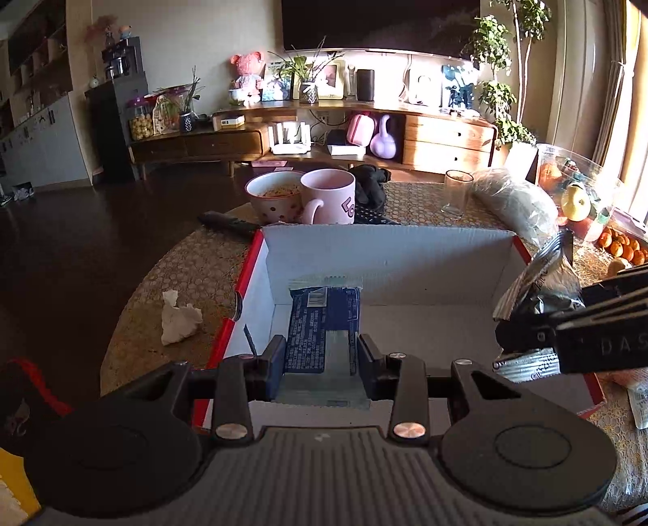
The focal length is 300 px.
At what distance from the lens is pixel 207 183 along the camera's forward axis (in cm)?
197.6

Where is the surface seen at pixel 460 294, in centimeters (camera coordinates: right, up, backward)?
(16.9, -3.0, -34.1)

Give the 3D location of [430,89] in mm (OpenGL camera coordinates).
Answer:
(687, 1135, -1580)

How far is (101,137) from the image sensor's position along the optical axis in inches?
73.94

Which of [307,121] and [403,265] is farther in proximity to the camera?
[307,121]

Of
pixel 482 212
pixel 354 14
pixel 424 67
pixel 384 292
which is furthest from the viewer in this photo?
pixel 424 67

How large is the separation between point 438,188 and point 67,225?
2.520 metres

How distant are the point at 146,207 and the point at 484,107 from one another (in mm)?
2277

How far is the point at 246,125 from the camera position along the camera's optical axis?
1.744m

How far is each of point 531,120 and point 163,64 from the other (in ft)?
8.690

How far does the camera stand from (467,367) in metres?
0.086

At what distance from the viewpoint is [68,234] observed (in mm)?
1650

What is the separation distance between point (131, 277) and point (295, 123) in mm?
1331

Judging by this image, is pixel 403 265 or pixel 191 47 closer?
pixel 403 265

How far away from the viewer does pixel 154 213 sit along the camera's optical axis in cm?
171.6

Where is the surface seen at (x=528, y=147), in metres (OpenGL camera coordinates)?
(1.173, 0.689, -1.319)

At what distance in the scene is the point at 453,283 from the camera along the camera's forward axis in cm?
33.2

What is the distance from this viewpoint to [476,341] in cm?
30.9

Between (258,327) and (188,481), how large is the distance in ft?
0.797

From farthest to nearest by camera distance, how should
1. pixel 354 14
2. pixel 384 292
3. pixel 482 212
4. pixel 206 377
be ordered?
1. pixel 354 14
2. pixel 482 212
3. pixel 384 292
4. pixel 206 377

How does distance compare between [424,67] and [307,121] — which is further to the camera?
[307,121]

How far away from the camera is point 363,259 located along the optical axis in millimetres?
321

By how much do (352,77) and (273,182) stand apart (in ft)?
4.985
